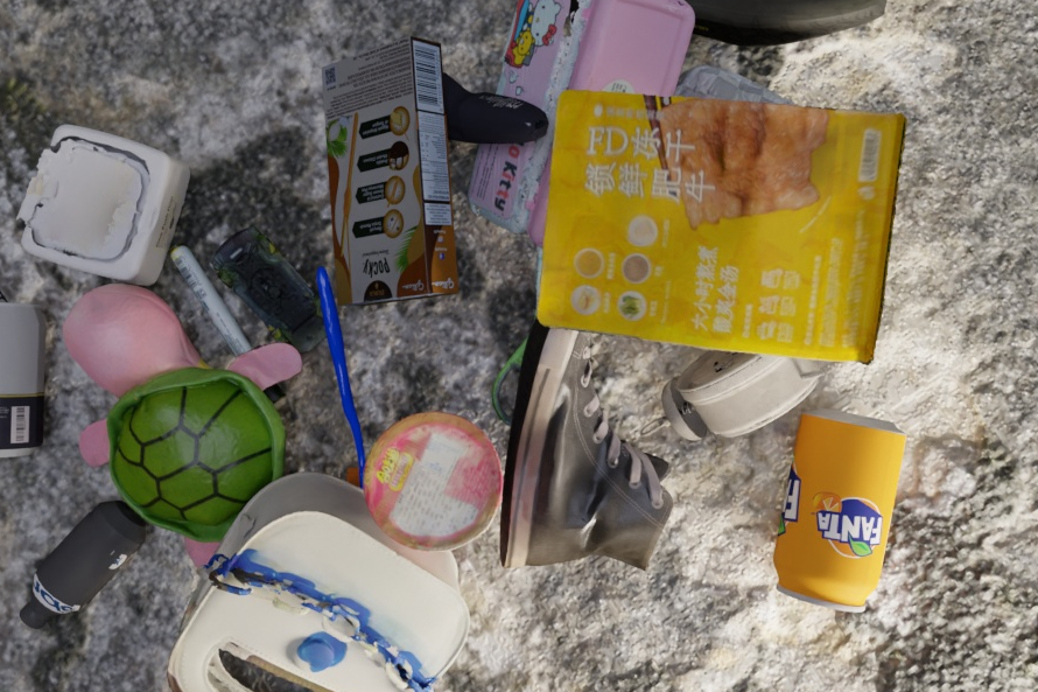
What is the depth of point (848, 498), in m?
0.78
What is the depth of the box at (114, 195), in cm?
81.0
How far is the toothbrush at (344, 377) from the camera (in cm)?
82.6
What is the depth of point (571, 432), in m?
0.75
